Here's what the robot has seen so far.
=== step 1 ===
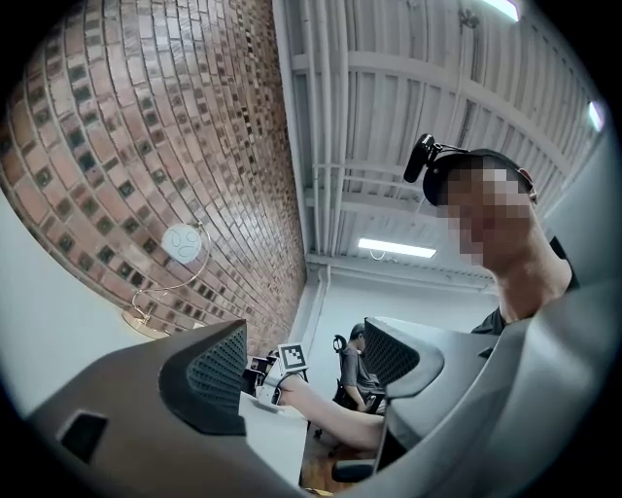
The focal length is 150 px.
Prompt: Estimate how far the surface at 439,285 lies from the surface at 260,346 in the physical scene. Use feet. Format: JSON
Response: {"answer_ft": 12.7}

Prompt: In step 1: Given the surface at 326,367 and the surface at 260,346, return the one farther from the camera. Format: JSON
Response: {"answer": "surface at 326,367"}

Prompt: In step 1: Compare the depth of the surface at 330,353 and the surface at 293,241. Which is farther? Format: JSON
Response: {"answer": "surface at 330,353"}

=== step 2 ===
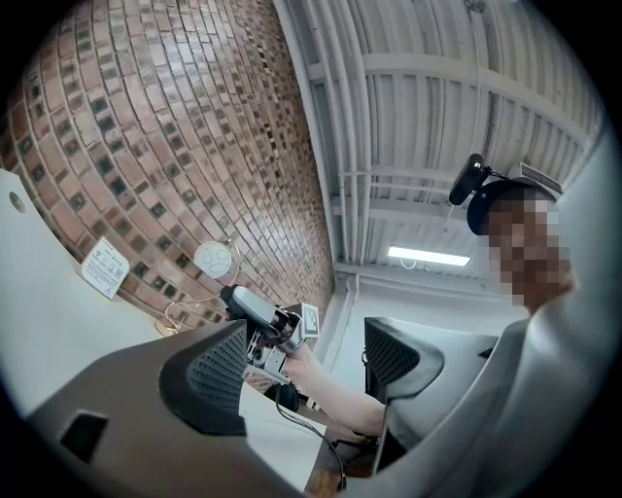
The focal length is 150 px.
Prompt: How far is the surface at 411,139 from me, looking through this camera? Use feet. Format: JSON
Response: {"answer_ft": 4.2}

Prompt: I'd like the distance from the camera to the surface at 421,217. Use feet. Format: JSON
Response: {"answer_ft": 5.6}

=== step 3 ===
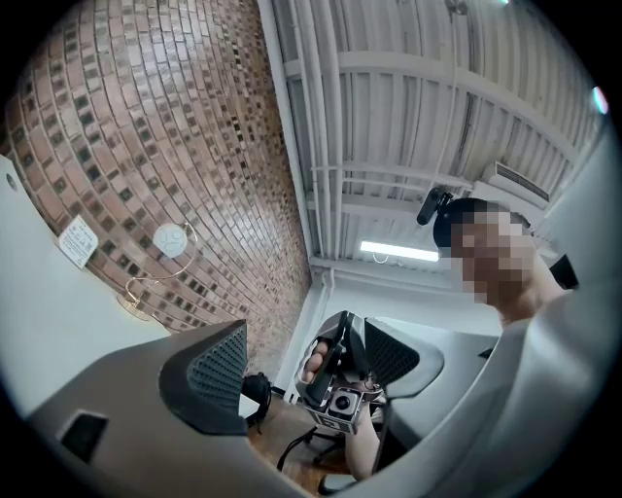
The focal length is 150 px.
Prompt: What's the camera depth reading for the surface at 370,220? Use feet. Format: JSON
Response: {"answer_ft": 7.9}

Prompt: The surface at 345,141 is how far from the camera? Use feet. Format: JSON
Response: {"answer_ft": 5.2}

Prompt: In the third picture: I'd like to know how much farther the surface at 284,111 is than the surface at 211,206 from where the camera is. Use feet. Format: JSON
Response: {"answer_ft": 1.2}

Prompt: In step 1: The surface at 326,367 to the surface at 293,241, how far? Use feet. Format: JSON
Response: {"answer_ft": 7.6}

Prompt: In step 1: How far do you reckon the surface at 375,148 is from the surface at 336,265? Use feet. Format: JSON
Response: {"answer_ft": 7.1}

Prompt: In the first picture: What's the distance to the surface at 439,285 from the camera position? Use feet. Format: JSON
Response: {"answer_ft": 8.9}

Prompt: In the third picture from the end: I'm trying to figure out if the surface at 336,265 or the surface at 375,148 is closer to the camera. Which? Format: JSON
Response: {"answer": "surface at 375,148"}

